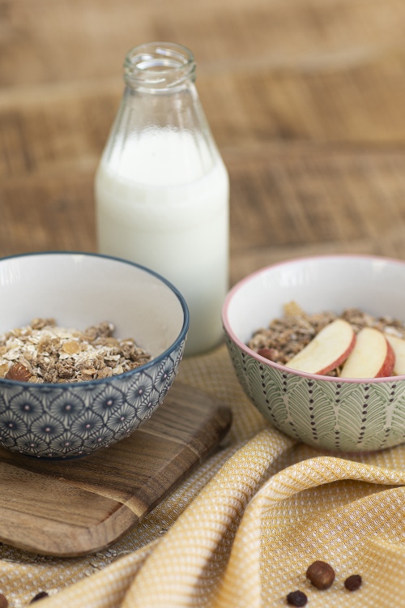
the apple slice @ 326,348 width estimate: 0.021m
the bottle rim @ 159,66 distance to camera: 0.764m
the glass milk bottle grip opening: 0.079m
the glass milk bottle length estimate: 0.187m
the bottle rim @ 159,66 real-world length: 0.043m
